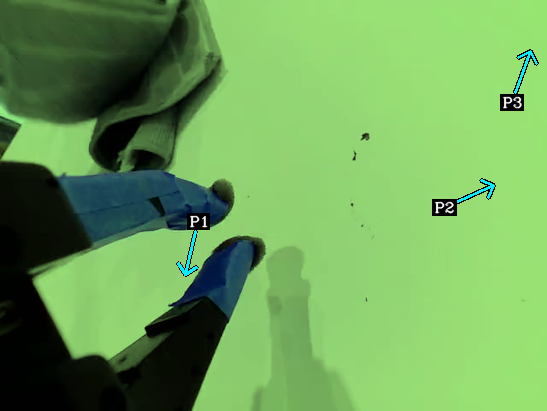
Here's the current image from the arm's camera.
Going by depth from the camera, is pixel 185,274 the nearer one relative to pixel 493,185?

No

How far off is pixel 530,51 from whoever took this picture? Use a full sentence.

The distance from the camera to pixel 530,51 comes out to 118 mm.

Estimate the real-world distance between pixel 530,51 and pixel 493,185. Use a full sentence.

The distance separating pixel 530,51 and pixel 493,185 is roughly 43 mm.

